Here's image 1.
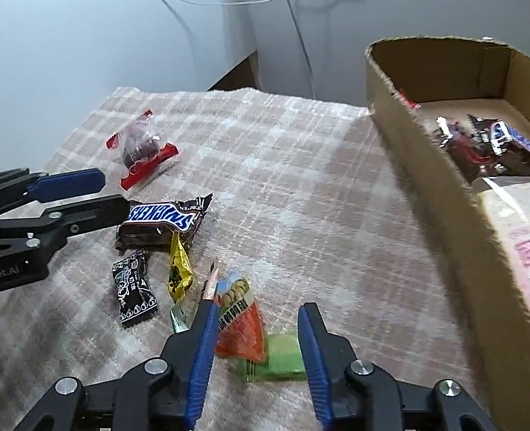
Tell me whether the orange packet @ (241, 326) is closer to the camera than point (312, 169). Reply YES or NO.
YES
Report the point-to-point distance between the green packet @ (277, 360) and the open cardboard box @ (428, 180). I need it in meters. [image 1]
~0.120 m
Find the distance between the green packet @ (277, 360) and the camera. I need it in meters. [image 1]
~0.131 m
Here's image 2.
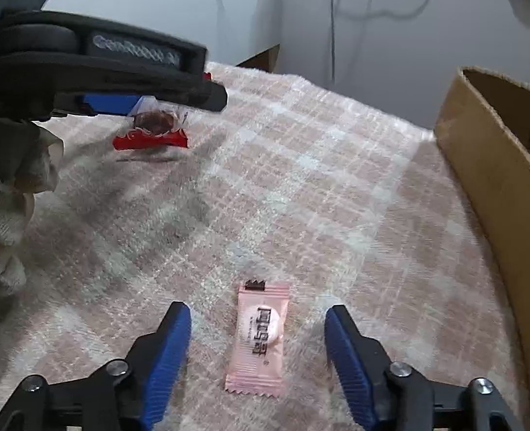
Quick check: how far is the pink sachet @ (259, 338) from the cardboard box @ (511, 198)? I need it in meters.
~0.140 m
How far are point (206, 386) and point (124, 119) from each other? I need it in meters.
~0.205 m
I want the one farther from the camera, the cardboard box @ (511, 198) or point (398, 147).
point (398, 147)
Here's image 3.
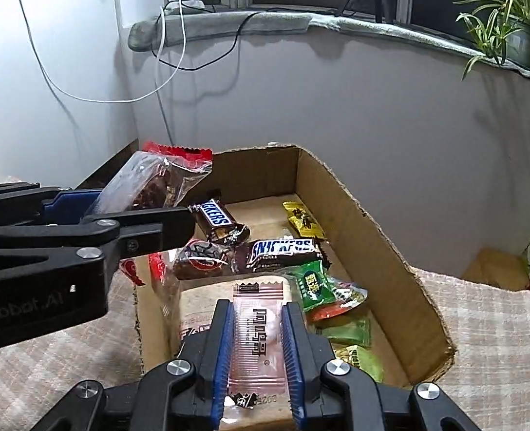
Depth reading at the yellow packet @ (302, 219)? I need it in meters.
~0.289 m
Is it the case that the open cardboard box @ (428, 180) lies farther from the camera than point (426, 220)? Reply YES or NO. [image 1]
NO
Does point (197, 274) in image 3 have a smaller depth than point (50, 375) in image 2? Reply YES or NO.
NO
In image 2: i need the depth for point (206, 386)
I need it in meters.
~0.103 m
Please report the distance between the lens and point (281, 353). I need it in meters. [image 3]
~0.111 m
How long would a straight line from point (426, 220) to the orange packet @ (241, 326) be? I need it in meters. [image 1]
~0.123 m
